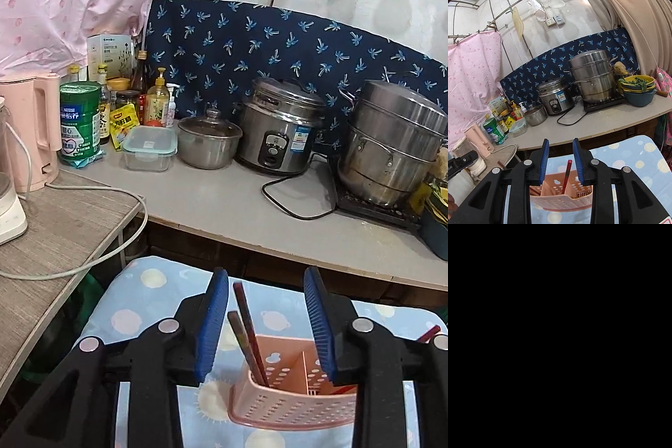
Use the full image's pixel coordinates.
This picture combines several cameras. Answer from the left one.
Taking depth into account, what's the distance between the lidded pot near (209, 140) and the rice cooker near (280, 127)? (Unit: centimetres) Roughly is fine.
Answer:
Around 20 centimetres.
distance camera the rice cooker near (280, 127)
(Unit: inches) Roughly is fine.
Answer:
The rice cooker near (280, 127) sits about 29 inches away.
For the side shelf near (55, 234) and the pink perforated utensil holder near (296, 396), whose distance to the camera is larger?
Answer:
Probably the side shelf.
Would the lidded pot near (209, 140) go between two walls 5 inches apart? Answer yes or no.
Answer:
no
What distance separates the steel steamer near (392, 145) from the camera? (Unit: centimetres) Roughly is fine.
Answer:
That's 64 centimetres.
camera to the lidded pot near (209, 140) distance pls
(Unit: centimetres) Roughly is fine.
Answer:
71 centimetres or so.
